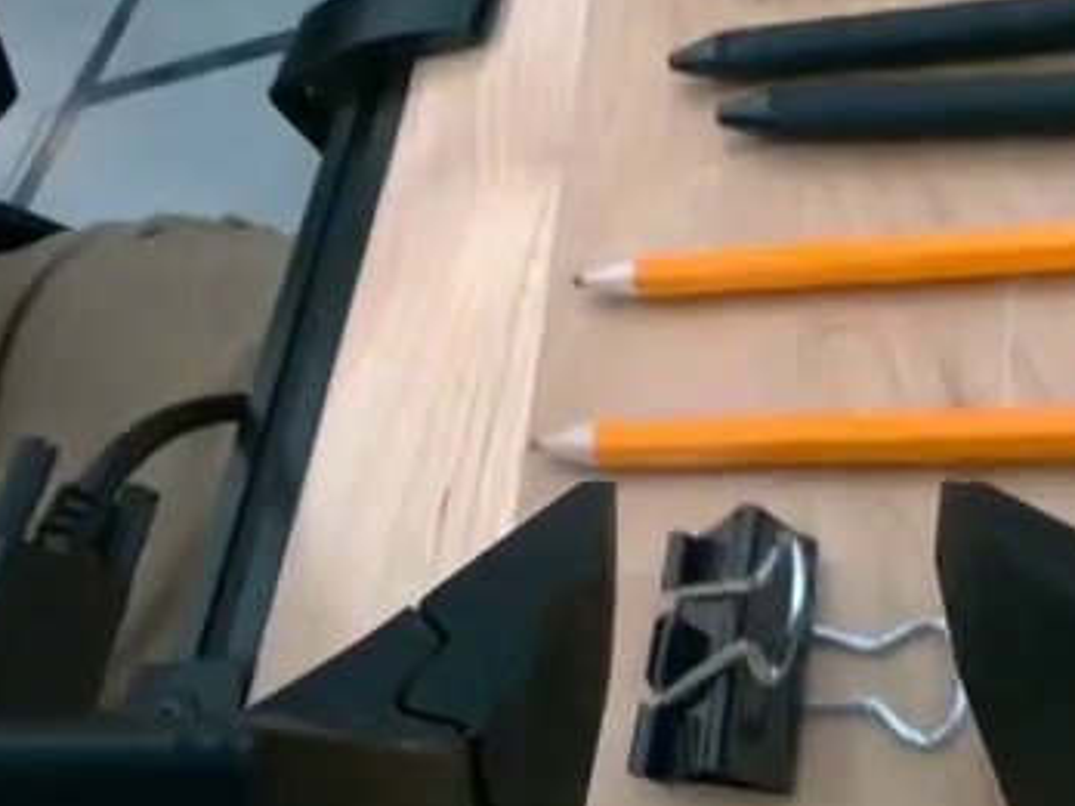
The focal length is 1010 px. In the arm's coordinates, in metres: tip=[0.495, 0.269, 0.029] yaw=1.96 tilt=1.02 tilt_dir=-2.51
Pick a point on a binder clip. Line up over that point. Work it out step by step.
Binder clip: at (736, 650)
Going straight down, the gripper lands at: (844, 616)
Error right in the picture ≈ -0.011 m
Error up in the picture ≈ -0.006 m
Picture right, in the arm's axes = (cos(yaw), sin(yaw)) = (cos(1.96), sin(1.96)) = (-0.379, 0.925)
Picture up, in the arm's axes = (-sin(yaw), cos(yaw)) = (-0.925, -0.379)
Move = error right × picture right + error up × picture up = -0.011 × (-0.379, 0.925) + (-0.006) × (-0.925, -0.379) = (0.010, -0.008) m
New position = tip + move = (0.495, 0.269) + (0.010, -0.008) = (0.505, 0.261) m
Length of the move = √(0.010² + (-0.008)²) = 0.013 m
Lined up before the move (within 0.02 m)? 0.013 < 0.02, so yes
